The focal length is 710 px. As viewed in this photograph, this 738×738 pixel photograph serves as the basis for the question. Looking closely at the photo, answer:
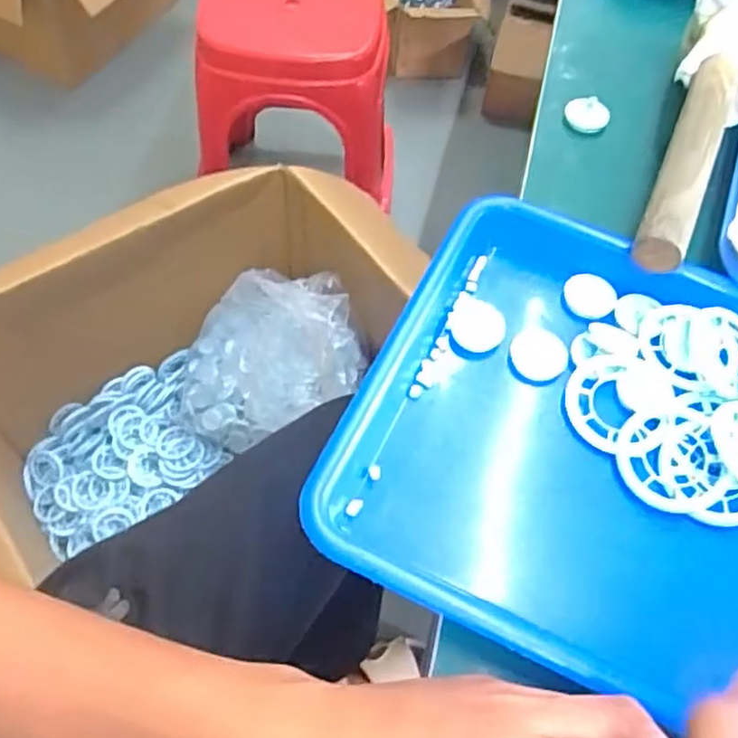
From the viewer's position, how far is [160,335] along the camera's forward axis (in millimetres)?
1092

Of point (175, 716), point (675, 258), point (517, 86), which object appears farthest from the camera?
point (517, 86)

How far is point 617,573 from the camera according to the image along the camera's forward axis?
0.362m

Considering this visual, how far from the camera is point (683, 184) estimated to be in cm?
41.2

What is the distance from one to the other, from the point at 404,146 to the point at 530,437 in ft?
4.601

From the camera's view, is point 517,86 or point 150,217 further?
point 517,86

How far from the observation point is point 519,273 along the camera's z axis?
1.464 feet

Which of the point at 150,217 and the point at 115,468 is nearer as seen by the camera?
the point at 150,217

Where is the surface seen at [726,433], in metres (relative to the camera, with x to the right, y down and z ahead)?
(0.189, 0.034, 0.374)

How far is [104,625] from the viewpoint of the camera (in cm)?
32.7

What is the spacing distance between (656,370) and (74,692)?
0.331 meters

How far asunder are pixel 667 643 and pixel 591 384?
13.7 centimetres

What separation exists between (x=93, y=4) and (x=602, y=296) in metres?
1.415

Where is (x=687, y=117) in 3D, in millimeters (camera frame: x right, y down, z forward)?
(205, -162, 453)

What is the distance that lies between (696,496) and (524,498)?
0.285 ft

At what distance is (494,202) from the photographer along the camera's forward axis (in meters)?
0.439

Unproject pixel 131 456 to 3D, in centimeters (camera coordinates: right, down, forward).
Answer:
(-34.8, 12.8, 104.0)

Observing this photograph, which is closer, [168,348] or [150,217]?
[150,217]

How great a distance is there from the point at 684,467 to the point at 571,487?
59 millimetres

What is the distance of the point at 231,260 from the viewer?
0.996 meters

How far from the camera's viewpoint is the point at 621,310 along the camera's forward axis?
0.427 metres

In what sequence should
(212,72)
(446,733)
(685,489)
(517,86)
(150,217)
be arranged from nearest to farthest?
(446,733) < (685,489) < (150,217) < (212,72) < (517,86)

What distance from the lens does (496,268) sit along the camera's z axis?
448mm
